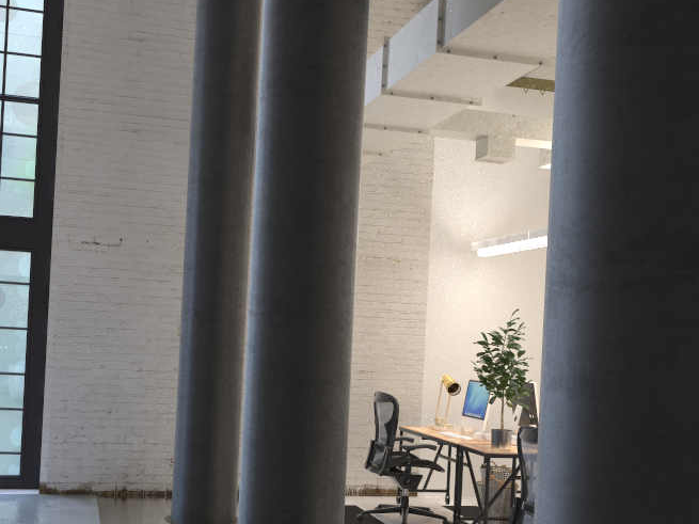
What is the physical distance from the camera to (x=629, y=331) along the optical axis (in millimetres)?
1553

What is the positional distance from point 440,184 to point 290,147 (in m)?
5.18

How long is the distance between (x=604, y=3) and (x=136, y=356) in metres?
7.47

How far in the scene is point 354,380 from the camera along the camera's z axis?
9.19 meters

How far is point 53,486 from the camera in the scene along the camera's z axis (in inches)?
328

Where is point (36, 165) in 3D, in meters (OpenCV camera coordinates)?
(-2.90, -0.89, 8.73)

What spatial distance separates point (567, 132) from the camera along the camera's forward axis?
67.7 inches

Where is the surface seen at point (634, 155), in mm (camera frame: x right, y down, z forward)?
(463, -172, 1582)

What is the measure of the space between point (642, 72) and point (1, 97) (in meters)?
8.12

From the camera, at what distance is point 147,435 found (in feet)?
28.2

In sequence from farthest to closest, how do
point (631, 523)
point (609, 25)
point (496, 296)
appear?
point (496, 296) → point (609, 25) → point (631, 523)

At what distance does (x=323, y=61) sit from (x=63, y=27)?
491 centimetres

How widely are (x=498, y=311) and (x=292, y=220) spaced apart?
551cm

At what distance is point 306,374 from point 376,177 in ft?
16.9

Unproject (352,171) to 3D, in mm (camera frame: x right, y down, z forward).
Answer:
(14, -436, 4631)

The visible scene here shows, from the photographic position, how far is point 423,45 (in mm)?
5127

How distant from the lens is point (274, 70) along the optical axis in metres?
4.62

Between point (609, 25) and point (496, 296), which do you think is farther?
point (496, 296)

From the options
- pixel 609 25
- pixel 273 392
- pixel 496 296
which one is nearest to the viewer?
pixel 609 25

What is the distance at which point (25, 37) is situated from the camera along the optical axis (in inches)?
348

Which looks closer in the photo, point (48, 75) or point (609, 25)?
point (609, 25)

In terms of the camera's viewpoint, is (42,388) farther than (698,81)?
Yes

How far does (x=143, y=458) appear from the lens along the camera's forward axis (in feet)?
28.1
